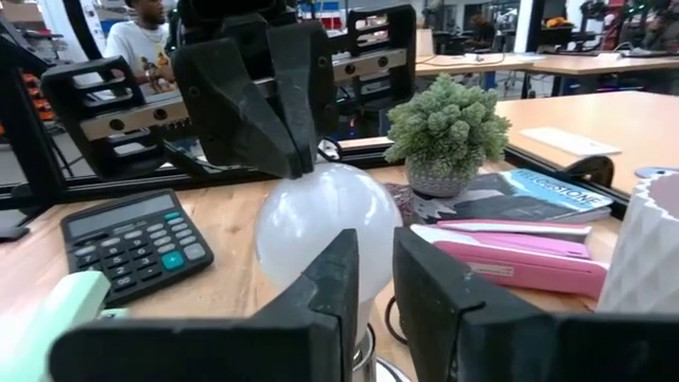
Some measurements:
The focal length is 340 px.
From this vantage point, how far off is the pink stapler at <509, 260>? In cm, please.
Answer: Around 28.8 cm.
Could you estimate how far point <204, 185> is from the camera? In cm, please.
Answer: Around 55.2 cm.
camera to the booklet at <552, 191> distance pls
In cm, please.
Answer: Around 43.6 cm.
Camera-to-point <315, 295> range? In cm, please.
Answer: Around 6.5 cm.
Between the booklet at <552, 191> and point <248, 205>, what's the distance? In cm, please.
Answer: Around 40.1 cm.
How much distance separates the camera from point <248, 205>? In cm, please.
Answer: Around 48.4 cm.
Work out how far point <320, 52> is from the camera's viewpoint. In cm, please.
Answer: Around 17.2 cm.
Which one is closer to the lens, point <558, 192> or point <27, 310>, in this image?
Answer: Point <27, 310>.
